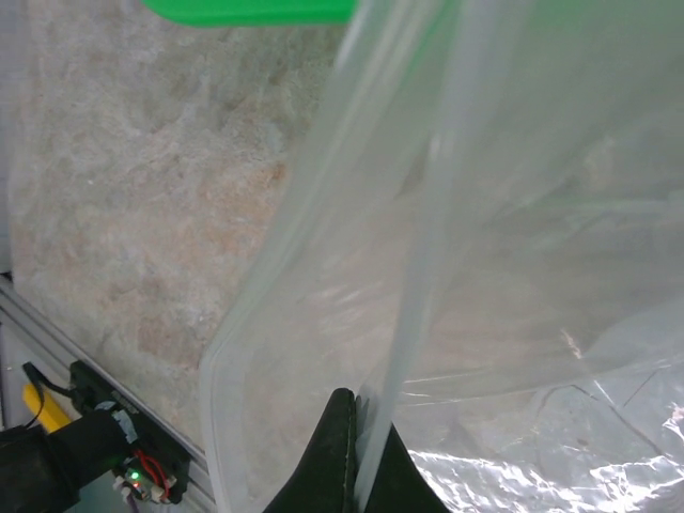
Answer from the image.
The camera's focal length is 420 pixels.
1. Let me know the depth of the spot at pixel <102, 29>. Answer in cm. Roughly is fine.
I'd estimate 34 cm.
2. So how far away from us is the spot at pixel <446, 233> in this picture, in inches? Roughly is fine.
9 in or so.
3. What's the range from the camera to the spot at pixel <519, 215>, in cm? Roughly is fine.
Roughly 20 cm.
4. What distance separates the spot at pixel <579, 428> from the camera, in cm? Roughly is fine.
21 cm.
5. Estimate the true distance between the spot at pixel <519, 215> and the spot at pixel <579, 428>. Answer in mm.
My estimate is 112 mm.
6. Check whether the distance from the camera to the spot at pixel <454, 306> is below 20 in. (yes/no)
Yes.
